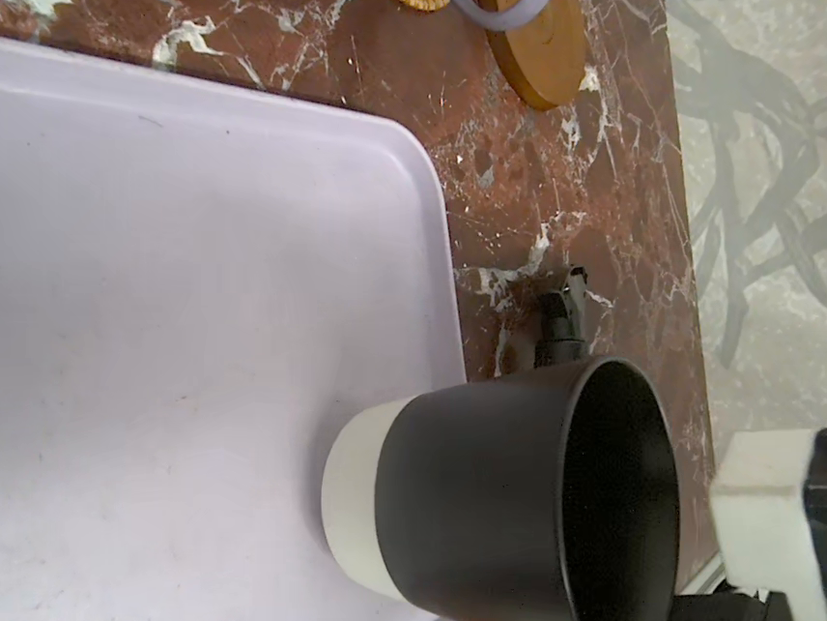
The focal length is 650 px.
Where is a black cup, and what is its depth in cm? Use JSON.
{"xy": [498, 492], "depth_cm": 18.4}
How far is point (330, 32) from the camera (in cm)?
28.5
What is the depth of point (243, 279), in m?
0.24
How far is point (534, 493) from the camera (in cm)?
17.4
